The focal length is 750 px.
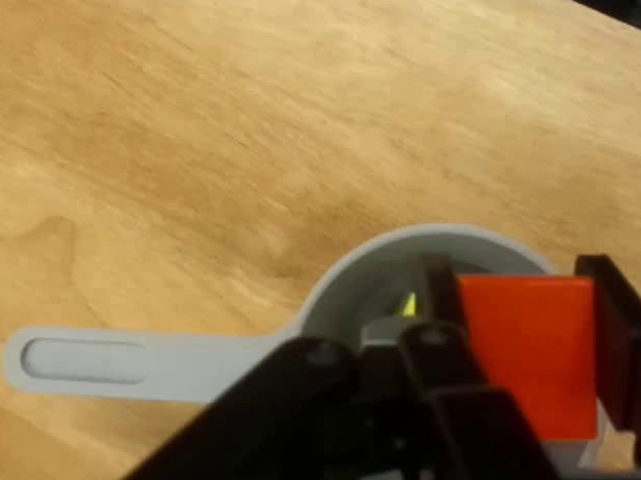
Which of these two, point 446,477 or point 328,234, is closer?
point 446,477

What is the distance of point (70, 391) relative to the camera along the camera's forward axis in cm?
22.1

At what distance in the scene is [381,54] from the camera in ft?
0.893

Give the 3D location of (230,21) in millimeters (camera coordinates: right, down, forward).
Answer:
(-33, -82, 284)

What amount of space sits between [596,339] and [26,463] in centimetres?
21.6

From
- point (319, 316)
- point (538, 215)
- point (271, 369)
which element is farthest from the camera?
point (538, 215)

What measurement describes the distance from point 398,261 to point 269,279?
0.208 feet

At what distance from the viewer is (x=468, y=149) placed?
26.3 centimetres

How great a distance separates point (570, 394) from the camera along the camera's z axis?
0.482 feet

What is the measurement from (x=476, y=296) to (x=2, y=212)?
0.207 meters

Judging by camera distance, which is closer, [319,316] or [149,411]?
[319,316]

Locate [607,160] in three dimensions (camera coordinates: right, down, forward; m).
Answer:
(0.099, -0.027, 0.254)

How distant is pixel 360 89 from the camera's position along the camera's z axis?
0.272m

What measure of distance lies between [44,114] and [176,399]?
138 mm

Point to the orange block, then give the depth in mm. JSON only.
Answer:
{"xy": [533, 357], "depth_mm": 148}

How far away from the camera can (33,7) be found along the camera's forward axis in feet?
0.980

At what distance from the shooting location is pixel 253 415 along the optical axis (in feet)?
0.349

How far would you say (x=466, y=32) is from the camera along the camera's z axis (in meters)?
0.267
